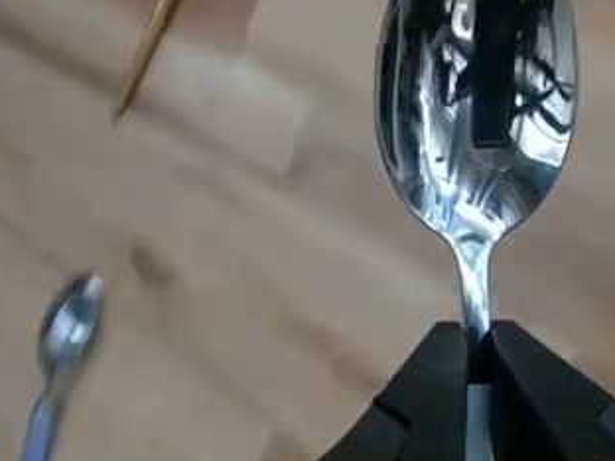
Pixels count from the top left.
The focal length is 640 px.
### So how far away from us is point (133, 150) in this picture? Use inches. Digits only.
13.6

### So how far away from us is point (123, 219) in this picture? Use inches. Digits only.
13.7

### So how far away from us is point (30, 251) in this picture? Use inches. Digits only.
15.5

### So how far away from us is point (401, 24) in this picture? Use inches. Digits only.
4.0

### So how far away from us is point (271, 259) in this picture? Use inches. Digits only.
11.5

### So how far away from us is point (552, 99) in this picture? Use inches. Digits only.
3.8

